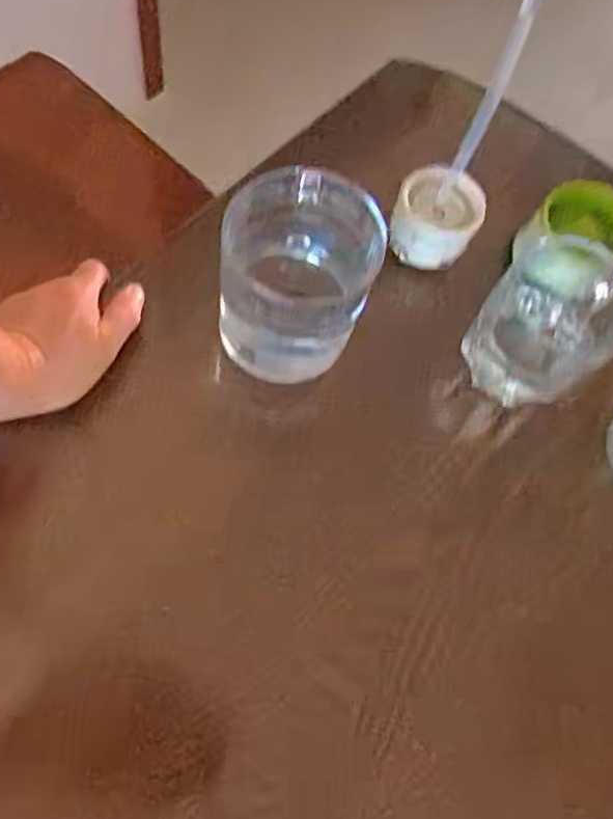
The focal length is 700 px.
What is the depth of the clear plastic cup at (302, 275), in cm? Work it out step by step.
Endpoints: (296, 165), (296, 384)
Actual span: about 13.4 cm
Apparent span = 384 - 165 = 219 px
Distance = focal length * actual span / apparent span = 700 * 13.4 / 219 = 42.8 cm
